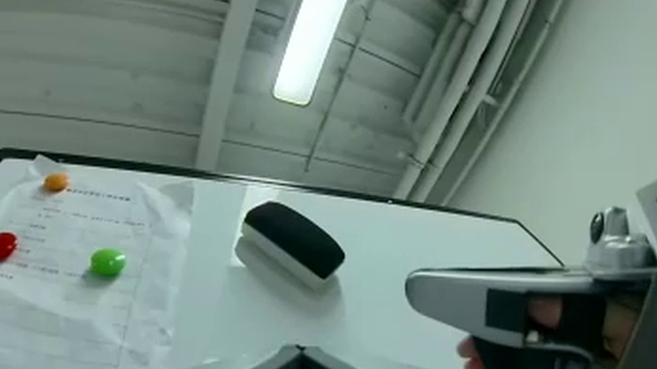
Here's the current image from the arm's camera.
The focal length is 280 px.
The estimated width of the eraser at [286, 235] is 6 cm.
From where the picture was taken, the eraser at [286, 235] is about 29 cm away.
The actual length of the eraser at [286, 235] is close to 11 cm.
